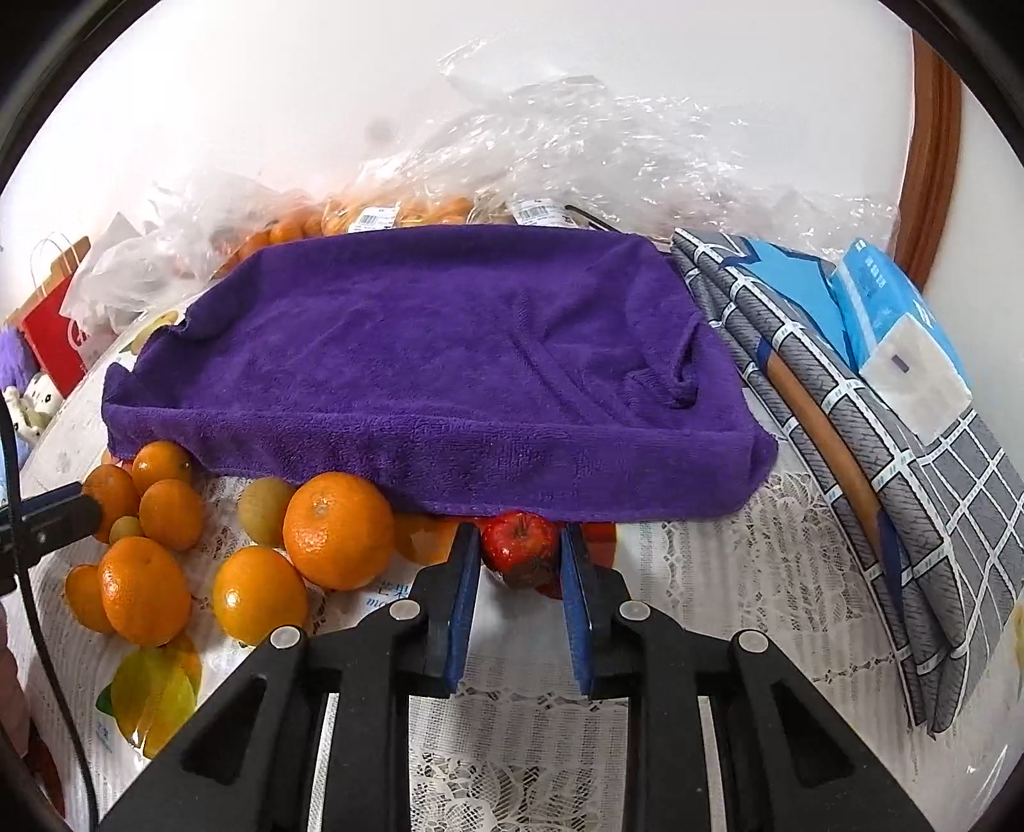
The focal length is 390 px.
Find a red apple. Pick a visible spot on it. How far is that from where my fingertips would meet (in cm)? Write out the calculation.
Where the fingertips would meet: pixel (522, 543), depth ≈ 12.9 cm
Red apple: pixel (520, 541), depth ≈ 11.1 cm
Ahead = object depth − fingertip depth = 11.1 − 12.9 = -1.8 cm
Right of the fingertips ≈ -0.1 cm
Down from the fingertips ≈ -0.6 cm
Straight-line distance = √(ahead² + right² + down²) = √((-1.8)² + (-0.1)² + (-0.6)²) = 1.9 cm
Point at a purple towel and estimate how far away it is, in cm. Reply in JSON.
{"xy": [471, 368], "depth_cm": 19.3}
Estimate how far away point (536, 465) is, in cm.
12.8
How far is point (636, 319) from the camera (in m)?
0.206
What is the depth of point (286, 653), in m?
0.057
